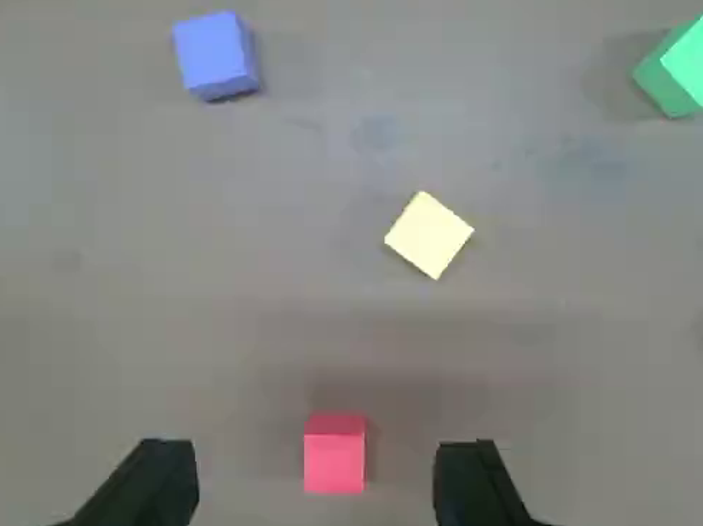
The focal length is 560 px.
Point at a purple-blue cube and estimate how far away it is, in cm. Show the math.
Pixel: (214, 49)
Opposite edges: (206, 14), (226, 96)
Span in the image = √((226 − 206)² + (96 − 14)²) = 84 px
Physical span ≈ 7.4 cm
Depth = focal length × physical span / span in the image = 560 × 7.4 / 84 = 49.3 cm
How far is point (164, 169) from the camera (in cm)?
57.7
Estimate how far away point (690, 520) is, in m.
0.600
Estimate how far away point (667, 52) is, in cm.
47.9
